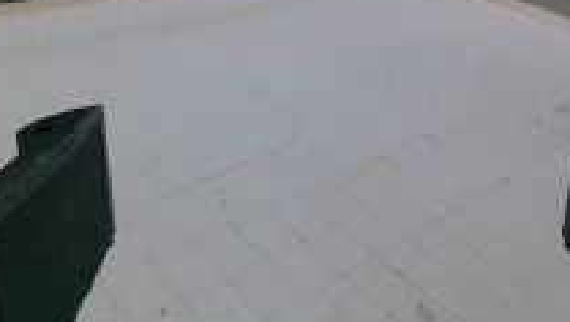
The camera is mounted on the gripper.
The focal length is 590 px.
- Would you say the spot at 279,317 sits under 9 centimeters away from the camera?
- No
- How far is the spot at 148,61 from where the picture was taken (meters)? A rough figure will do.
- Around 0.37 meters.
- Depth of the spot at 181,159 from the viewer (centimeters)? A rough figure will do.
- 29 centimeters or so.
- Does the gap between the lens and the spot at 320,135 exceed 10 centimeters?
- Yes
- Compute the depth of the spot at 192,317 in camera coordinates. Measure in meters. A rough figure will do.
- Looks like 0.21 meters.
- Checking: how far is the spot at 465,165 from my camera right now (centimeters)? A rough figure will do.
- The camera is 32 centimeters from the spot at 465,165.
